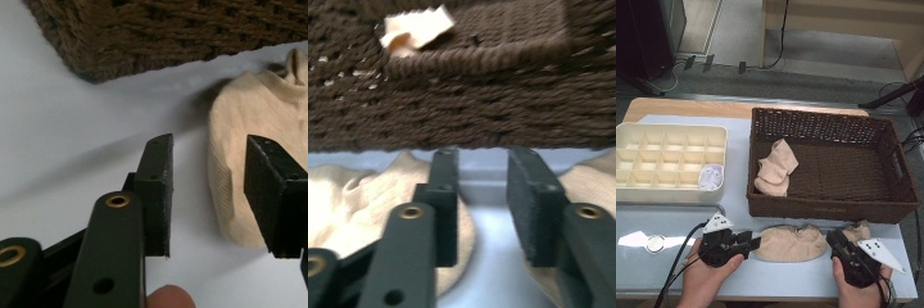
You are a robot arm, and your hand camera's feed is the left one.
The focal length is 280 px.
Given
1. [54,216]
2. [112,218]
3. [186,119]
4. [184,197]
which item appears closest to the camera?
[112,218]

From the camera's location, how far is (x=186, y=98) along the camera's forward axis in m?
0.15

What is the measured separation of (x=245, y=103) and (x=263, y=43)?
0.08m

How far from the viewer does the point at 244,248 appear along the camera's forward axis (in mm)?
117

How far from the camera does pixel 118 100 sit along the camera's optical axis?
134mm

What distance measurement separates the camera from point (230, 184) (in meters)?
0.11

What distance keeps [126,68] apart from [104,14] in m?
0.04

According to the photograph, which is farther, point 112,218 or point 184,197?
point 184,197

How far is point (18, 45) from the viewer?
12.9 cm

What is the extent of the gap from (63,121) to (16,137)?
0.062ft

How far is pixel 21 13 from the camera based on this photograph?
13.8 centimetres

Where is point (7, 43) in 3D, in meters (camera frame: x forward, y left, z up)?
(0.127, 0.063, 0.048)

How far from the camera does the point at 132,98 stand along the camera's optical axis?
138 millimetres

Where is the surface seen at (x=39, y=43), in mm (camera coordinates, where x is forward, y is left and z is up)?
(133, 52, 51)

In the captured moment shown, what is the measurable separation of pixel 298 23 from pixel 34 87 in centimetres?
19.9

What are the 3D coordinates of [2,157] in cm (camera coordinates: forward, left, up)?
(10.3, 5.3, -0.1)

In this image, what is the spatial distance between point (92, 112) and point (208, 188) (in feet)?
0.20

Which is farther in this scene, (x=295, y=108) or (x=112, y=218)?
(x=295, y=108)

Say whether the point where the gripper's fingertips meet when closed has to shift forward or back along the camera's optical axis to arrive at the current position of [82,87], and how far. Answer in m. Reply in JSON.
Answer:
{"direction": "forward", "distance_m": 0.020}

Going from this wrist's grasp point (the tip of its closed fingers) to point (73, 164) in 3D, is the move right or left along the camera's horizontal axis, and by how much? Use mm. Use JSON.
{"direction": "left", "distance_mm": 52}

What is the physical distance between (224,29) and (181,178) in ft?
0.30

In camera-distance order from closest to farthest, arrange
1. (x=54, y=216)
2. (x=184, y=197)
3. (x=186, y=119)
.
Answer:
(x=54, y=216) < (x=184, y=197) < (x=186, y=119)

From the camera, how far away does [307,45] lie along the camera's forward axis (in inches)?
9.64

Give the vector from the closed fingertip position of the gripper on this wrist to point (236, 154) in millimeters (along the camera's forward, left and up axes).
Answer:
(15, -17, 2)

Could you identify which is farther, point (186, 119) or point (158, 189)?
point (186, 119)

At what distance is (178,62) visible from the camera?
0.16m

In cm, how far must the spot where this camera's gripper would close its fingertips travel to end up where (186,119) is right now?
3.9
